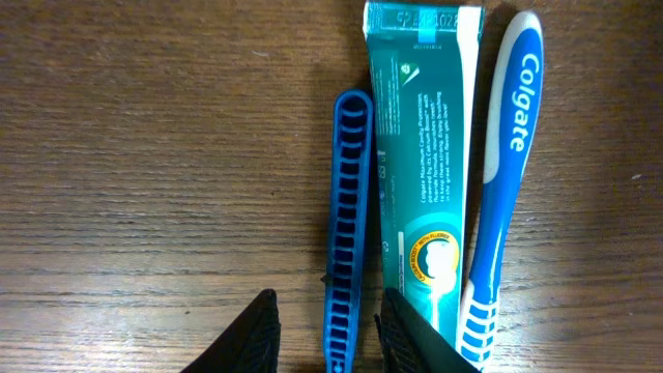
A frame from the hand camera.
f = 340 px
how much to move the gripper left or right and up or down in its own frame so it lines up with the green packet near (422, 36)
right by 2.5 centimetres, then up by 6.9 centimetres

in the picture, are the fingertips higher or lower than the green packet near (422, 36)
lower

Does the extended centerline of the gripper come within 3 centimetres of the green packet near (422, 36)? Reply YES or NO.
NO

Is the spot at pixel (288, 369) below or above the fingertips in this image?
below

